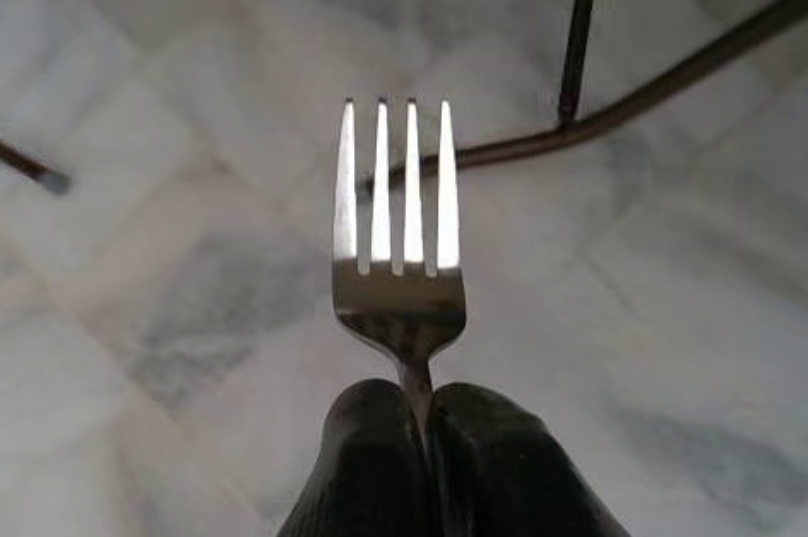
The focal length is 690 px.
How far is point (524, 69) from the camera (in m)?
0.850
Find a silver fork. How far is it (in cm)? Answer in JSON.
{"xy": [408, 310], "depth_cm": 11.5}
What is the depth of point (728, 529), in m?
0.663
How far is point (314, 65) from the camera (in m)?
0.871
